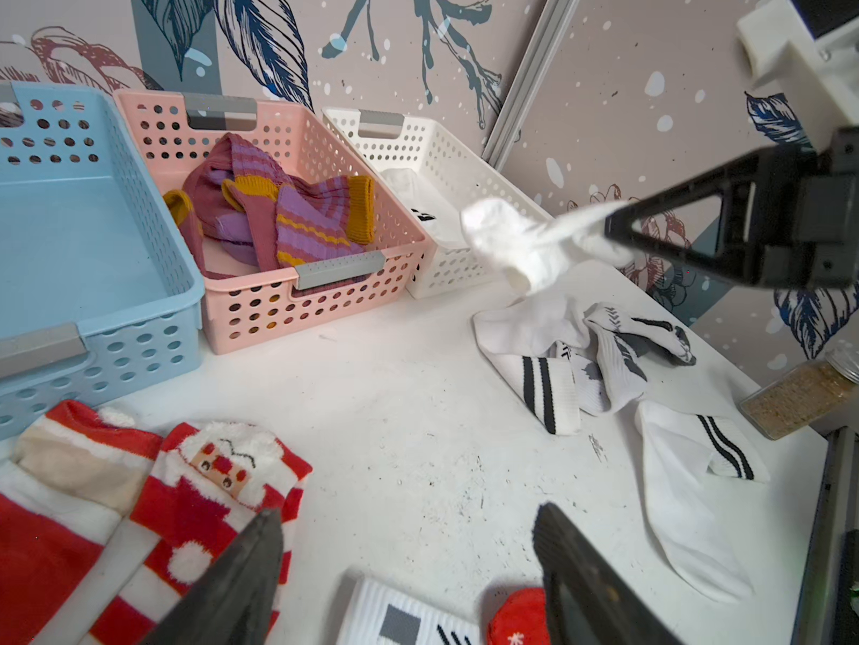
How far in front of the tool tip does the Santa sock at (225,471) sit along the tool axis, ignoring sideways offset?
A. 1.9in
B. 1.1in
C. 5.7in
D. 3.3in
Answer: D. 3.3in
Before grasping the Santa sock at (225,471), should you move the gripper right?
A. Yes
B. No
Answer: B. No
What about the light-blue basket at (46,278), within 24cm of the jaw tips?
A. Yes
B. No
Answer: B. No
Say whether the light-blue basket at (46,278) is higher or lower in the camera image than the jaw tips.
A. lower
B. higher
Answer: B. higher
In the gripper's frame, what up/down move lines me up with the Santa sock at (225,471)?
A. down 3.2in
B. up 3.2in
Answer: A. down 3.2in
